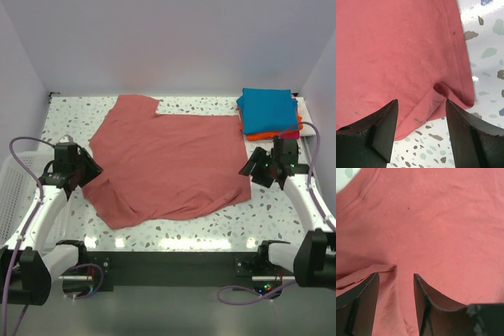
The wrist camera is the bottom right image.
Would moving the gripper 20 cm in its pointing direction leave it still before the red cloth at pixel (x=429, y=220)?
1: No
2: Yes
1
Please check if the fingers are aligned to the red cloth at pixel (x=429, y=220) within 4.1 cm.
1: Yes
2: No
2
